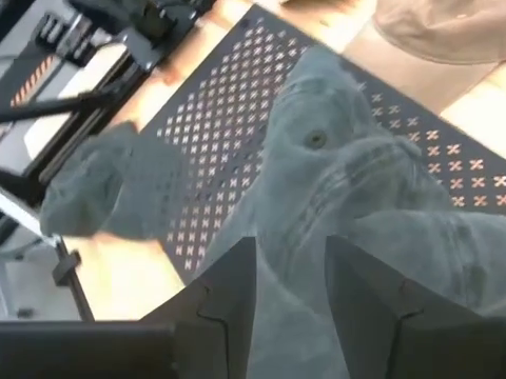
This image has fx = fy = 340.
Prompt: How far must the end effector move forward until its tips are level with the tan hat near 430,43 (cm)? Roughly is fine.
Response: 26

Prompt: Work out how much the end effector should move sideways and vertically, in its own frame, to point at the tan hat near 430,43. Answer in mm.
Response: right by 152, up by 75

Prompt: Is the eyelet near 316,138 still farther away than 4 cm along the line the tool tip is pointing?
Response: yes

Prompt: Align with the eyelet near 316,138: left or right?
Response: right

